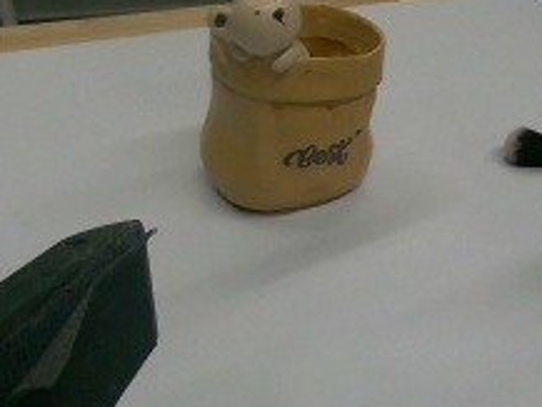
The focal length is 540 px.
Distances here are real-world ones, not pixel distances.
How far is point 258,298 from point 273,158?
0.061 metres

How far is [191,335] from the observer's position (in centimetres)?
20.6

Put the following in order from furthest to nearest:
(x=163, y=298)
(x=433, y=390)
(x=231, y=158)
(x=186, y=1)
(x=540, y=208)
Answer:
(x=186, y=1) > (x=540, y=208) > (x=231, y=158) > (x=163, y=298) > (x=433, y=390)

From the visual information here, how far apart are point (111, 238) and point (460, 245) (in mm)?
196

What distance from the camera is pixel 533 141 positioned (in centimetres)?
29.5

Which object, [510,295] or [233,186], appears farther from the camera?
[233,186]

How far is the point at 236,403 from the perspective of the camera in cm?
18.4

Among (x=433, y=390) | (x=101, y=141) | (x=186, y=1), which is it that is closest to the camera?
(x=433, y=390)

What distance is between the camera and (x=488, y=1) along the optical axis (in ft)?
1.833

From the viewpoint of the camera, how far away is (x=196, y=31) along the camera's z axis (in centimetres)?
43.9

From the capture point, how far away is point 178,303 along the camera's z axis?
0.219 m

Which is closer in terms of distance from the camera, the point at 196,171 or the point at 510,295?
the point at 510,295

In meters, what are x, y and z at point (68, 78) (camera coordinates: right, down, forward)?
(-0.123, -0.078, 0.365)

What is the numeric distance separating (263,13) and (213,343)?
12.1 cm

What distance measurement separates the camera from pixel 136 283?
0.090 meters

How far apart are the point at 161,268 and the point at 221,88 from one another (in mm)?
80

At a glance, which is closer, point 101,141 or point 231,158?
point 231,158

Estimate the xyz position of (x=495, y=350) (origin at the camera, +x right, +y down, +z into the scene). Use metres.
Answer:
(0.087, 0.058, 0.199)

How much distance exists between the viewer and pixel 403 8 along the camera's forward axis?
517mm

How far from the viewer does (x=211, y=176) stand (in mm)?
264

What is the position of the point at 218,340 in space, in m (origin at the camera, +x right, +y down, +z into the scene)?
(-0.018, 0.050, 0.204)

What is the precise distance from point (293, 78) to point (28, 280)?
16.0cm

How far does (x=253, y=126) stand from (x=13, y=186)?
0.398 ft
